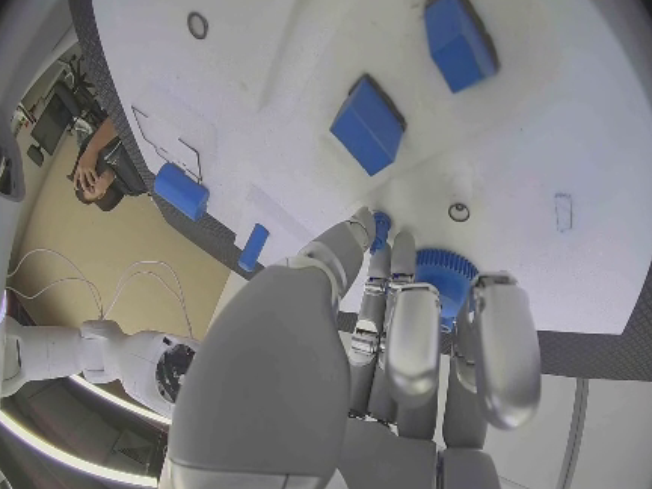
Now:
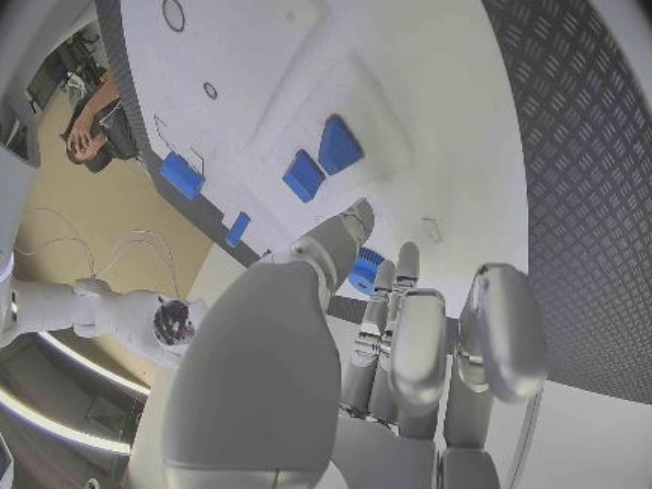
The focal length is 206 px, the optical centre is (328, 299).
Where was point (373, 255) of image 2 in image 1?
[455, 261]
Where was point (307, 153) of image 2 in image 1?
[372, 86]
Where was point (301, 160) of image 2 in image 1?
[364, 95]
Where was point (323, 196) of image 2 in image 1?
[393, 171]
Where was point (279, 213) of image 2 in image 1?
[309, 217]
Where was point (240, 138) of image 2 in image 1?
[247, 97]
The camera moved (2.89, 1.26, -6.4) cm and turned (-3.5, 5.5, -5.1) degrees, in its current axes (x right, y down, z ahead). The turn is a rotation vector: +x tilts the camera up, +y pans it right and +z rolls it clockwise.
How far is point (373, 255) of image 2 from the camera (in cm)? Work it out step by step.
Match in image 1: (455, 261)
Lens distortion: too large to triangulate
Depth ≈ 18.3 cm
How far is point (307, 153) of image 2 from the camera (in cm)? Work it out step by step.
Match in image 1: (372, 86)
Lens distortion: too large to triangulate
Depth ≈ 11.8 cm
